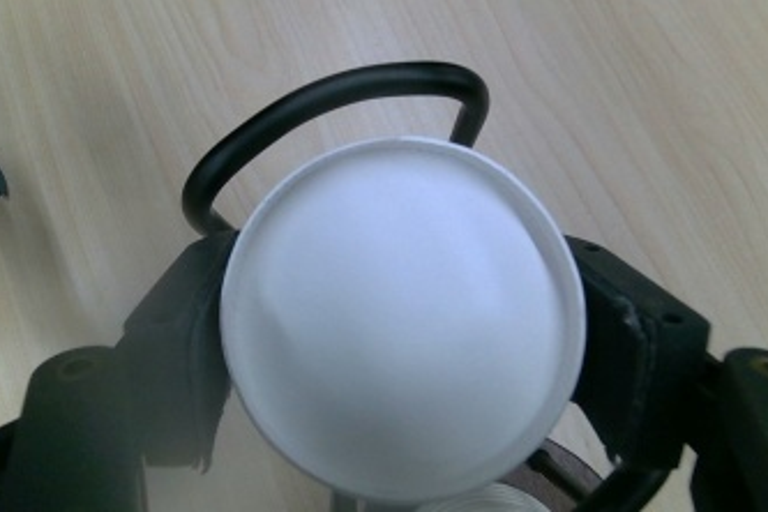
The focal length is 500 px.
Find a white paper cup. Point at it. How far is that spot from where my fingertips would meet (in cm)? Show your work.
Where the fingertips would meet: pixel (384, 264), depth ≈ 11.2 cm
White paper cup: pixel (402, 300), depth ≈ 7.2 cm
Forward = object depth - fingertip depth = 7.2 - 11.2 = -4.0 cm
Right of the fingertips ≈ -0.1 cm
Down from the fingertips ≈ 0.3 cm
Distance = sqrt(forward^2 + right^2 + down^2) = sqrt((-4.0)^2 + (-0.1)^2 + 0.3^2) = 4.0 cm
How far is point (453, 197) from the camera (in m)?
0.073
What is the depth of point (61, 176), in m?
0.231
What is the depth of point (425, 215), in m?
0.072
